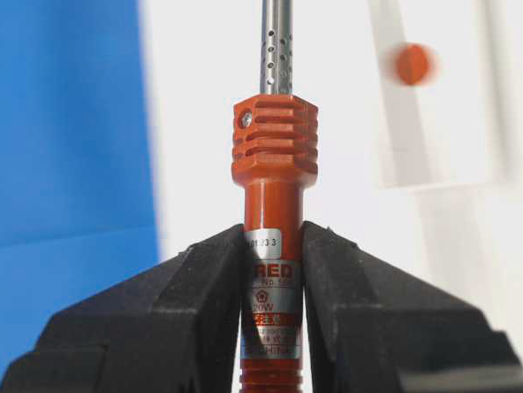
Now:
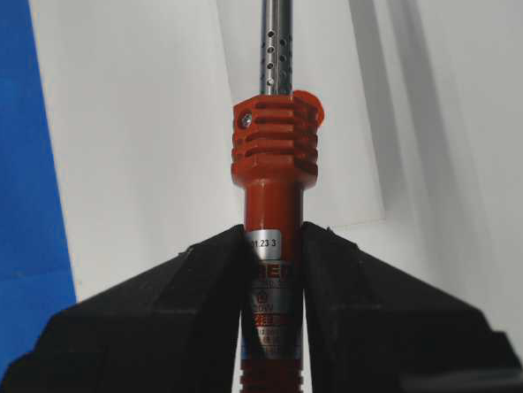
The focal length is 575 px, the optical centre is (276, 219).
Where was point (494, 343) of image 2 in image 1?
on the gripper
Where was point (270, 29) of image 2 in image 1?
moved
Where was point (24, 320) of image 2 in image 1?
[112, 274]
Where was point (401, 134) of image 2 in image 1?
[507, 91]
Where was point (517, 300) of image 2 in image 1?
out of view
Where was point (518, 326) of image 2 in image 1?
out of view
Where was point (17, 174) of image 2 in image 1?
[110, 128]
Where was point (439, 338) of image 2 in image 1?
on the gripper
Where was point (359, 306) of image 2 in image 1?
on the gripper
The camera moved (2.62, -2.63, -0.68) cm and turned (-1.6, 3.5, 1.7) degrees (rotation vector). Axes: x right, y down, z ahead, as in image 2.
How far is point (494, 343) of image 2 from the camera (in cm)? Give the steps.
In image 1: it moves with the camera, so can't triangulate
Depth by eye ≈ 7.7 cm
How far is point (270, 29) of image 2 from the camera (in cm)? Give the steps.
In image 1: it moved, so can't triangulate
Depth by eye ≈ 16.0 cm
